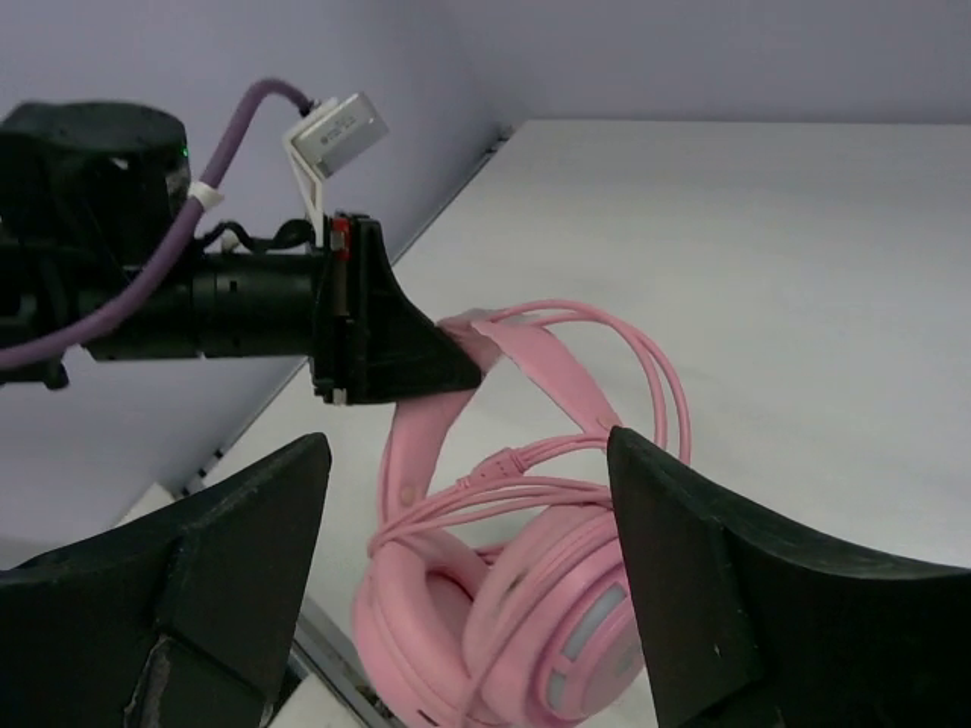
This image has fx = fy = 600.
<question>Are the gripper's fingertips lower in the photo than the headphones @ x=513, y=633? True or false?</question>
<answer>False.</answer>
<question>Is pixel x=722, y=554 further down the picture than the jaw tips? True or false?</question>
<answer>True.</answer>
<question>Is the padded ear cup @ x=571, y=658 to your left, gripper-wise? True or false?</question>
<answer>False.</answer>
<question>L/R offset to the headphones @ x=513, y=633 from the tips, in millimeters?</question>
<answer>Right by 15 millimeters.</answer>
